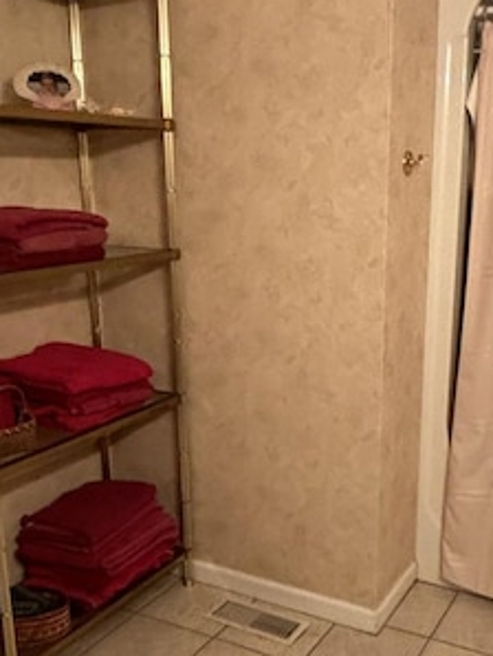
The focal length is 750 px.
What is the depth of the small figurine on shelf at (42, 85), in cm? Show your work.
Opposite edges: (12, 88), (80, 88)
True size ≈ 16.4 cm
Apparent size = 80 - 12 = 68 px
Distance = focal length · true size / apparent size = 750 · 16.4 / 68 = 180.9 cm
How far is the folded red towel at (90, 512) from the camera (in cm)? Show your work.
Opposite edges: (16, 537), (159, 496)
True size ≈ 42.2 cm
Apparent size = √((159 - 16)² + (537 - 496)²) = 149 px
Distance = focal length · true size / apparent size = 750 · 42.2 / 149 = 212.4 cm
